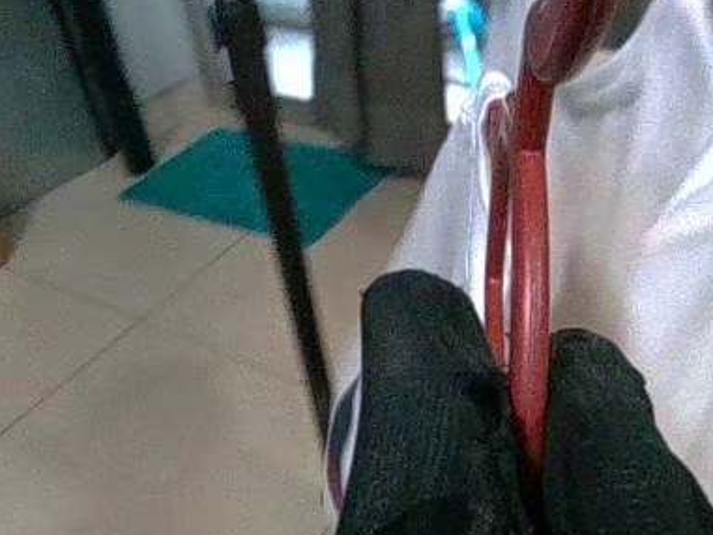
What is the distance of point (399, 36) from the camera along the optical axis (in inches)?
50.30

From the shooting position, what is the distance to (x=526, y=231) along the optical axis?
78 millimetres

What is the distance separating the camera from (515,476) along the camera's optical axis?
6.5 centimetres

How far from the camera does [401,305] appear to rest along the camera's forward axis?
9.2 centimetres

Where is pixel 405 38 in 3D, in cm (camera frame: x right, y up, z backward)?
(8.6, 38.8, -127.8)

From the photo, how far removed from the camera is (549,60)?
7.2 centimetres

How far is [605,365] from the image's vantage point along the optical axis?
7.8 centimetres

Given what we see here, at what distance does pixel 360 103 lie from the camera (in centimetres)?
139.5

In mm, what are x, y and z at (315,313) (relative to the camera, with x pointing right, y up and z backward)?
(-28, -34, -561)

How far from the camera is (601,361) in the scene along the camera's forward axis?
78 millimetres

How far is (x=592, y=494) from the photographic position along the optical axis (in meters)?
0.061

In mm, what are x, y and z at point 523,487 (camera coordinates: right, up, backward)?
(15, -20, -65)
